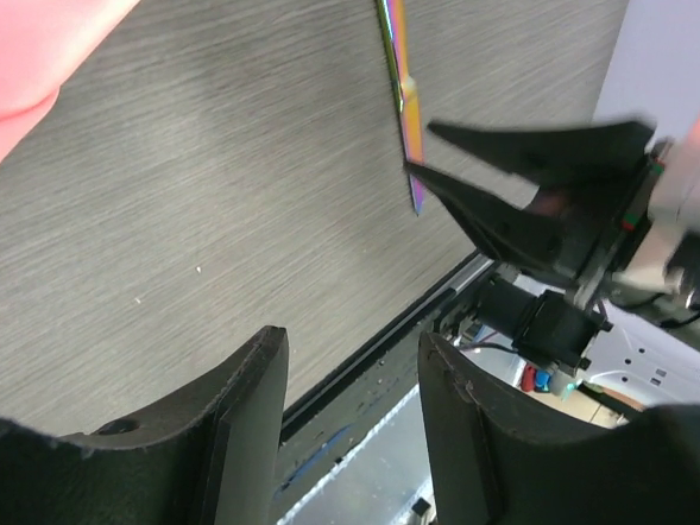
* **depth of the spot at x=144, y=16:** 0.18m
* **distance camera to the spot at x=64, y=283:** 0.20m
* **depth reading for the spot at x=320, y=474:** 0.48m
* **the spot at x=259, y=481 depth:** 0.10m
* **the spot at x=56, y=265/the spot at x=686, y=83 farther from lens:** the spot at x=686, y=83
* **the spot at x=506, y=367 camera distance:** 0.76m
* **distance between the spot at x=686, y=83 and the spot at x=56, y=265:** 0.72m
